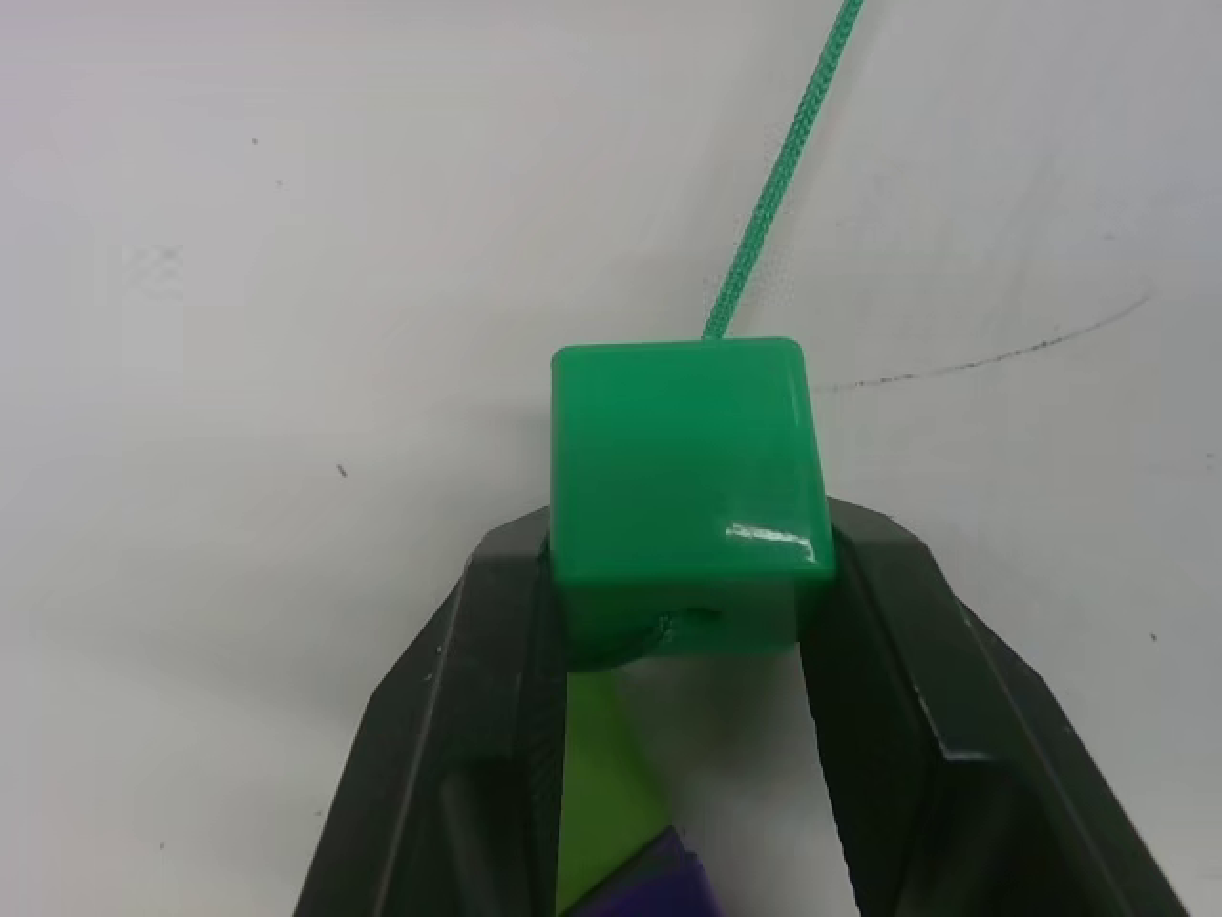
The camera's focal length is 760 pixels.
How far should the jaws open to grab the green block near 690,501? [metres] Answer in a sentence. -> A gripper closing on the green block near 690,501 needs an opening of about 0.028 m.
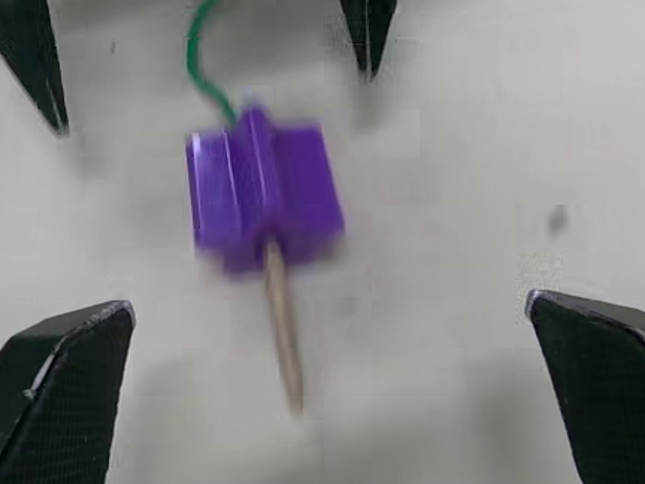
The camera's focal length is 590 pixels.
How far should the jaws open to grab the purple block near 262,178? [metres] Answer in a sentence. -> A gripper closing on the purple block near 262,178 needs an opening of about 0.033 m.
